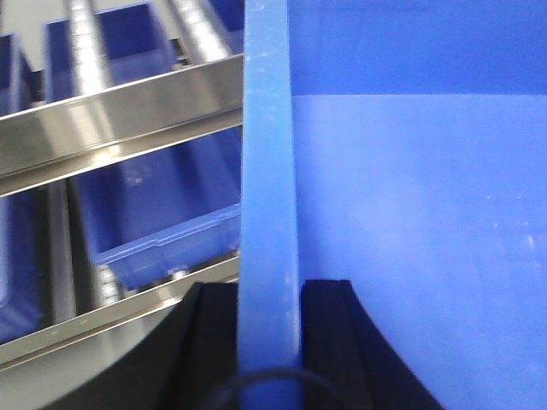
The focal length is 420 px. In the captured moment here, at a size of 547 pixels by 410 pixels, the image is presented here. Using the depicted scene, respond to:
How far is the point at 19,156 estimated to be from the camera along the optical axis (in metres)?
0.460

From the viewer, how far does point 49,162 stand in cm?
48.3

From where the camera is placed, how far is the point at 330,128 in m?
0.305

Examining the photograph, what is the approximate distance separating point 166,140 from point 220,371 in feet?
1.495

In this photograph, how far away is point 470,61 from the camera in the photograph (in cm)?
29.9

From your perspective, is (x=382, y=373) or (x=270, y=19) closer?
(x=382, y=373)

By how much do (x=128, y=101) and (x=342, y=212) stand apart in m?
0.282

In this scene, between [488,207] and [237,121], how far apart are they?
32.9 centimetres

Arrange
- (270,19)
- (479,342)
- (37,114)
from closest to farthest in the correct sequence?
(270,19)
(479,342)
(37,114)

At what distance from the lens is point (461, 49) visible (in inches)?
11.50

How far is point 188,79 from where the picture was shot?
46.6 centimetres

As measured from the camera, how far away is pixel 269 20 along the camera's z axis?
144 mm

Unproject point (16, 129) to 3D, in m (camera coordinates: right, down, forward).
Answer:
(-0.246, -0.058, 0.432)

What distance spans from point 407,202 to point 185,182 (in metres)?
0.760

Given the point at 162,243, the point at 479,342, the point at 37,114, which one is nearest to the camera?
the point at 479,342

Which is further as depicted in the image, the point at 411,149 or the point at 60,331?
the point at 60,331

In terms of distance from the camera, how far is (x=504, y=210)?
0.298 m

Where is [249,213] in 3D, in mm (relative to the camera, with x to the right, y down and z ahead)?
(-3, 6, 105)

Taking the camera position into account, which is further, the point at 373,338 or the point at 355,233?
the point at 355,233

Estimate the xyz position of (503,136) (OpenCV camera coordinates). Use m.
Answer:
(0.178, -0.037, 0.317)

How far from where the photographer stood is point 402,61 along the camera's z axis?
0.289 metres

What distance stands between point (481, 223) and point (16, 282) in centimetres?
77.5
